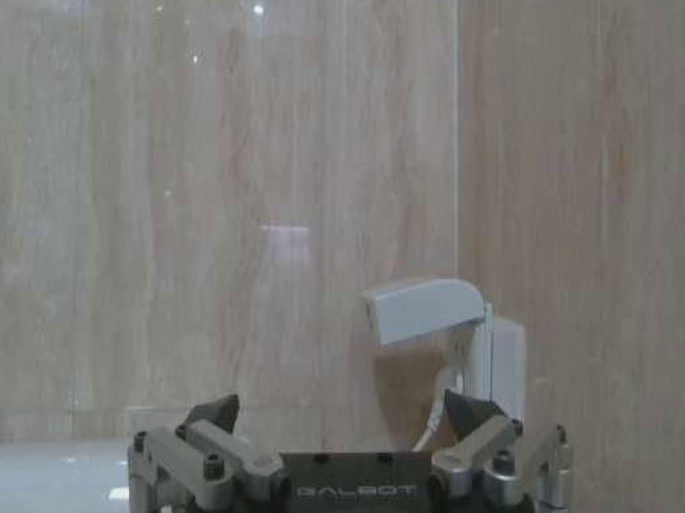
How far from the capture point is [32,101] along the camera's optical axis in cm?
47.4

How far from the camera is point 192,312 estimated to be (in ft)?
1.52

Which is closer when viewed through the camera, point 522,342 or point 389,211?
point 522,342

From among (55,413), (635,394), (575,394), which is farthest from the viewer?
(55,413)

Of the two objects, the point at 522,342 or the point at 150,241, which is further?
the point at 150,241

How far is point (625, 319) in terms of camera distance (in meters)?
0.31

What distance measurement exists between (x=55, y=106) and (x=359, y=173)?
35.3 centimetres

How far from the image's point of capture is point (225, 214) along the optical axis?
486 millimetres

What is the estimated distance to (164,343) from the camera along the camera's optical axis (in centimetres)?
45.3

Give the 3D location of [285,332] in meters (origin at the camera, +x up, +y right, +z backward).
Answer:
(-0.065, -0.064, -0.474)

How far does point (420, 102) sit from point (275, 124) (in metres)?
0.18

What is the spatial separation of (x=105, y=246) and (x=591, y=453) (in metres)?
0.49

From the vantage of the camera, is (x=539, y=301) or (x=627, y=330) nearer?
(x=627, y=330)

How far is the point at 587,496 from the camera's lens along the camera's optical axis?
0.34 metres

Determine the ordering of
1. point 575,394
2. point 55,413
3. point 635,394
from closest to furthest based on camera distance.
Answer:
point 635,394 → point 575,394 → point 55,413

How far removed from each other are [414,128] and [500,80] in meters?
0.10

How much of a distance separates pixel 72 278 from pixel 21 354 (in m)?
0.07

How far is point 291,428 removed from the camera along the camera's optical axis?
0.46m

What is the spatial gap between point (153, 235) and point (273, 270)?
0.14 meters

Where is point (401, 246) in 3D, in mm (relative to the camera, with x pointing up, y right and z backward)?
(7, 69, -508)

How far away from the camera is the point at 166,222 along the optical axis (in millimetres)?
475

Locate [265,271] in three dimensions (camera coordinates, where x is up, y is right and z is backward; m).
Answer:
(-0.014, -0.087, -0.481)

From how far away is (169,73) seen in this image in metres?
0.50
